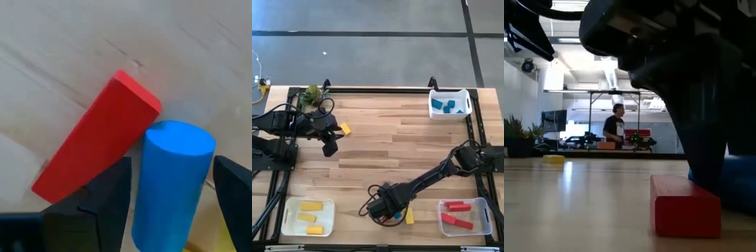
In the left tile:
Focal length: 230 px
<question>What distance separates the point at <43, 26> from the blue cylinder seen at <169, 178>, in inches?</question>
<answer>Roughly 3.2 in in a straight line.</answer>
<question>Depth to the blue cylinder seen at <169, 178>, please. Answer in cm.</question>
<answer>It's about 8.9 cm away.</answer>
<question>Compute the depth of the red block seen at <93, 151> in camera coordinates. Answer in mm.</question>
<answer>That's 106 mm.</answer>
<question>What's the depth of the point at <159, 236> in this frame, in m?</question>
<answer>Roughly 0.101 m.</answer>
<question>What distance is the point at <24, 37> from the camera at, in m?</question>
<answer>That's 0.103 m.</answer>
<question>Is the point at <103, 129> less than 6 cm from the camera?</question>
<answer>No</answer>
